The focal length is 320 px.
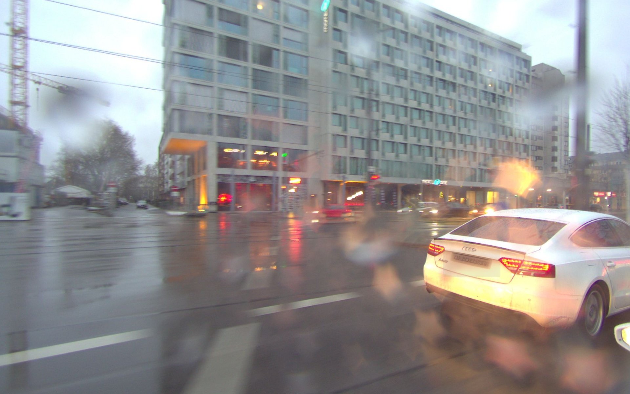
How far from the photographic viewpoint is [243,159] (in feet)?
133

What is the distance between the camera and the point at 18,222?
2493 centimetres

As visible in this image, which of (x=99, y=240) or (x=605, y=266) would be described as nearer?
(x=605, y=266)

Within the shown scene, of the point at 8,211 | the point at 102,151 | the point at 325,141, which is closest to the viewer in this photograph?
the point at 8,211

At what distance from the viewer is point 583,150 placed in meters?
11.1

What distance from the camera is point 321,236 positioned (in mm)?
12064

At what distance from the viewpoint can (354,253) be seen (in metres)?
15.1

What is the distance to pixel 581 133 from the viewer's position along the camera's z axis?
1107 cm

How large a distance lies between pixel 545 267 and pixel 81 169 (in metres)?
35.4

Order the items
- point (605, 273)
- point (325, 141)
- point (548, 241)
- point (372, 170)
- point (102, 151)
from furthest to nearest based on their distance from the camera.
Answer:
point (325, 141) → point (102, 151) → point (372, 170) → point (605, 273) → point (548, 241)

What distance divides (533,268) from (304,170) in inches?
1648

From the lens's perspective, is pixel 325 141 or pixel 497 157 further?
pixel 325 141

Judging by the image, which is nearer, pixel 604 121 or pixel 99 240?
pixel 604 121

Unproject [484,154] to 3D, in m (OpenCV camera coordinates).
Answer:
(7.24, -1.89, 14.01)

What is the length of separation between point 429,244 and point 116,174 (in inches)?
1336

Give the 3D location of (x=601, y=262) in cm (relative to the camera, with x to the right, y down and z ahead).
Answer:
(328, 69, 372)

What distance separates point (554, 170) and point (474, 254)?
7687mm

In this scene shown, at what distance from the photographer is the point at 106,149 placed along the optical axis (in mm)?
30091

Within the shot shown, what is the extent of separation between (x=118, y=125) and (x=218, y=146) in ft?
36.2

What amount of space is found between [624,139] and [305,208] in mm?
34164

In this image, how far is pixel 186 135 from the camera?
3694 cm

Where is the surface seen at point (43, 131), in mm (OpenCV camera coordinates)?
(-23010, -5446, 27167)

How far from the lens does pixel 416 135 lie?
52.2m
